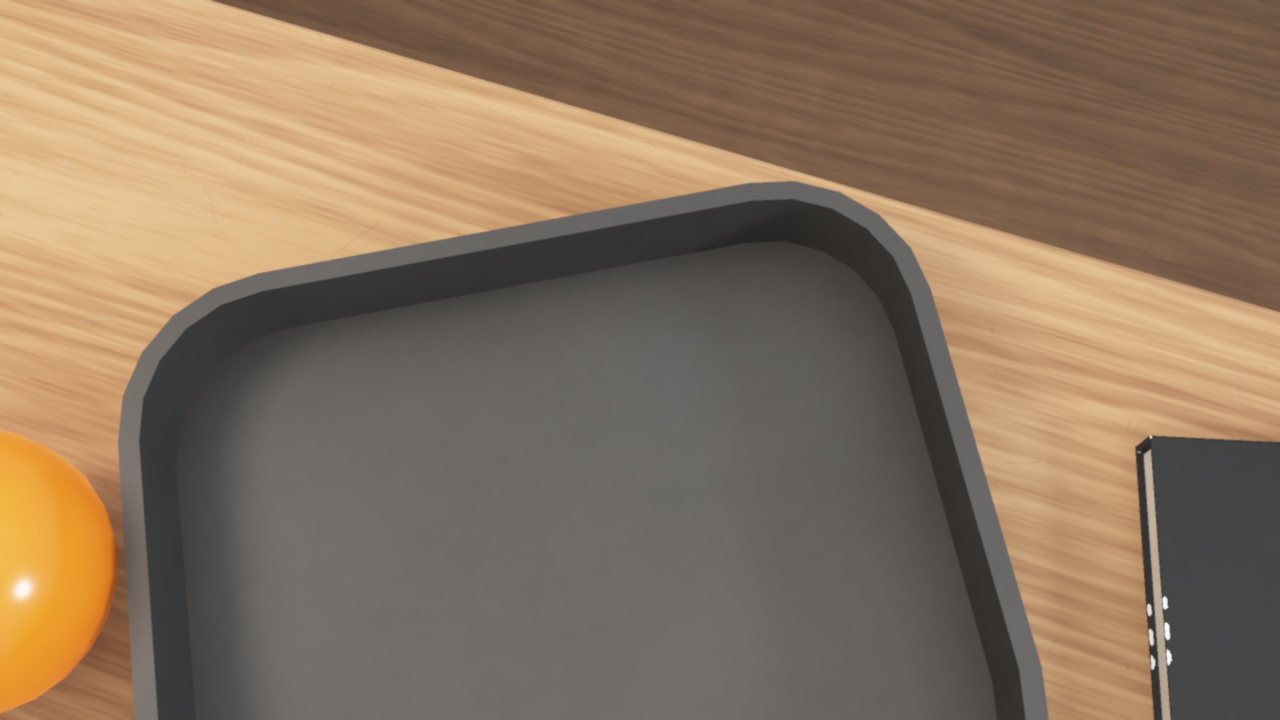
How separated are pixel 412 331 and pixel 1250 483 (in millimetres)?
248

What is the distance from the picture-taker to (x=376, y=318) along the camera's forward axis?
0.402 meters

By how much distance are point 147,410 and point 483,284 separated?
103mm

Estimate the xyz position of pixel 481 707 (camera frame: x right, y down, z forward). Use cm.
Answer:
(-4.4, 9.6, 36.3)

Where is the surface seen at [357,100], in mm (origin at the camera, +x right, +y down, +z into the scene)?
(-93, -86, 432)

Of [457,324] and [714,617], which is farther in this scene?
[457,324]

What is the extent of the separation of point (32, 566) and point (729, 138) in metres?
1.180

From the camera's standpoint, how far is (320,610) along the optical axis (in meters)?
0.372

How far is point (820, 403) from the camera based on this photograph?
0.391 m

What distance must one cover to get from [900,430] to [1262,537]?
0.103 metres

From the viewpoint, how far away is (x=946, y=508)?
1.234 feet

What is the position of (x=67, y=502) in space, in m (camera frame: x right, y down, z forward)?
(-0.147, 0.037, 0.336)

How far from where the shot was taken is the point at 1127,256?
138.2 cm

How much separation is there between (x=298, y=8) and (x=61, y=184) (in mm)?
1154

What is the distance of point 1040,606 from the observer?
0.372 m

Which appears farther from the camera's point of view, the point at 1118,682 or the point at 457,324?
the point at 457,324

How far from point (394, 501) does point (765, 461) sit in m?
0.109

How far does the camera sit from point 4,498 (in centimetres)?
32.3

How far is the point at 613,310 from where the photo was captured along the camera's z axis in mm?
402

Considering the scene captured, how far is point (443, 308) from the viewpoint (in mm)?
403

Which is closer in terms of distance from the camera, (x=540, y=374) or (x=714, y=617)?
(x=714, y=617)
